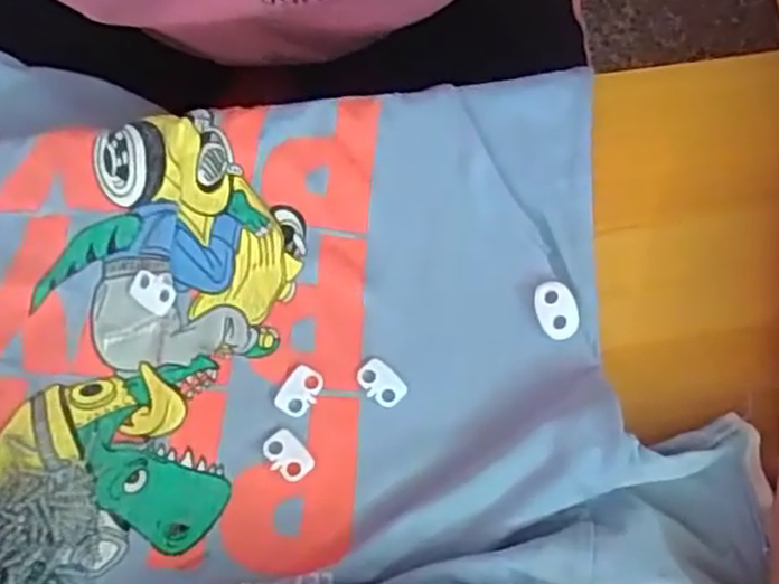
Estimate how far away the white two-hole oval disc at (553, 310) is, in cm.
30.9
